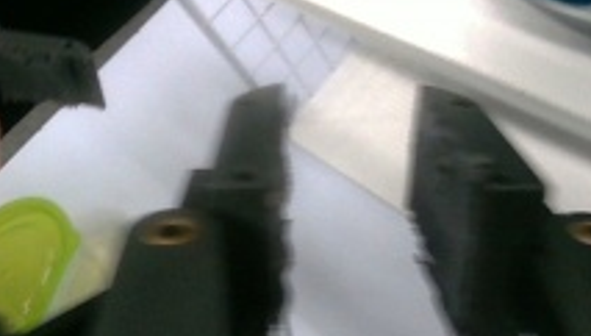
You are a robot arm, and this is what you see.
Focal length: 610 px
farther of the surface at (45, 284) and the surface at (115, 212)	the surface at (115, 212)
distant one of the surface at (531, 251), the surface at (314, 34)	the surface at (314, 34)
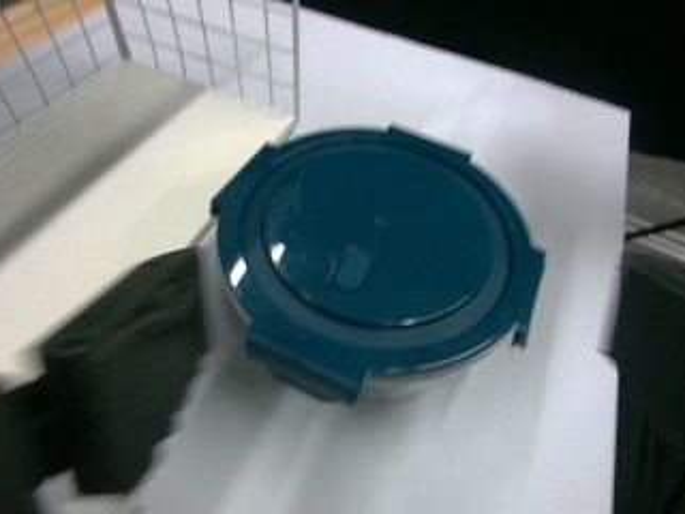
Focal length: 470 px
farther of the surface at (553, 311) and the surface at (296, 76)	the surface at (296, 76)
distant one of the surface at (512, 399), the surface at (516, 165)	the surface at (516, 165)
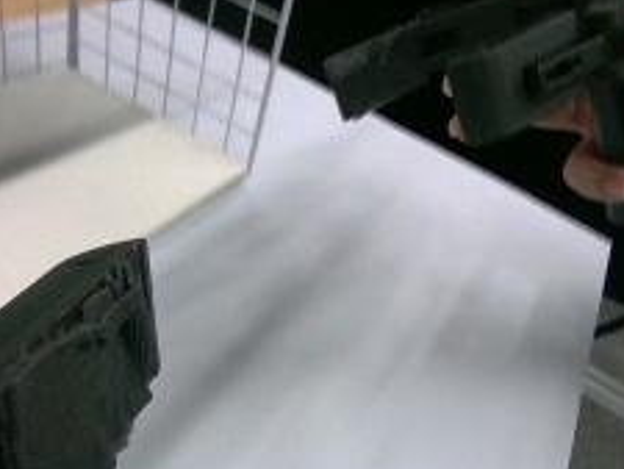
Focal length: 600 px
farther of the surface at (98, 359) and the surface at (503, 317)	the surface at (503, 317)
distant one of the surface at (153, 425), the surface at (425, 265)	the surface at (425, 265)
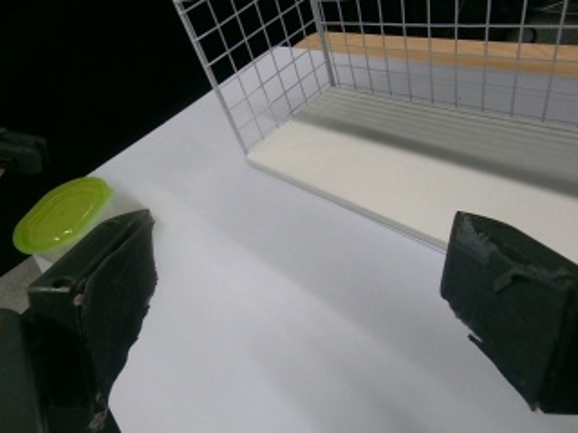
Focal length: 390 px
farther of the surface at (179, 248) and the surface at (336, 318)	the surface at (179, 248)
